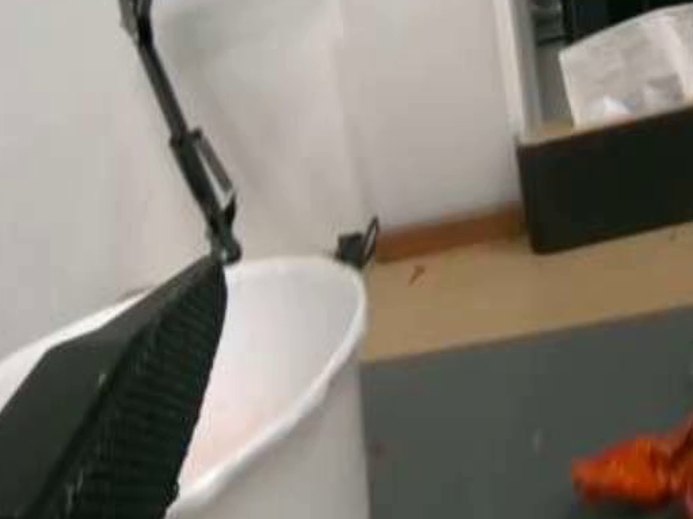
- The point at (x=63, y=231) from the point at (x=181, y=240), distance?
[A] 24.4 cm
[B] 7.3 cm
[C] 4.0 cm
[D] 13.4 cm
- [D] 13.4 cm
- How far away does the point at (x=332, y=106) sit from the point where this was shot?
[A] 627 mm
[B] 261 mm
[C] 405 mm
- [A] 627 mm
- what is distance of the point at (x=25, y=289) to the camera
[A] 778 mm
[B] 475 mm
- [A] 778 mm
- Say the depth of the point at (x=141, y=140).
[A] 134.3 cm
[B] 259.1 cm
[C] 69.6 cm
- [C] 69.6 cm
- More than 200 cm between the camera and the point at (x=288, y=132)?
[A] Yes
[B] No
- [B] No
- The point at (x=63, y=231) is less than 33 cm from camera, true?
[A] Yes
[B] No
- [B] No
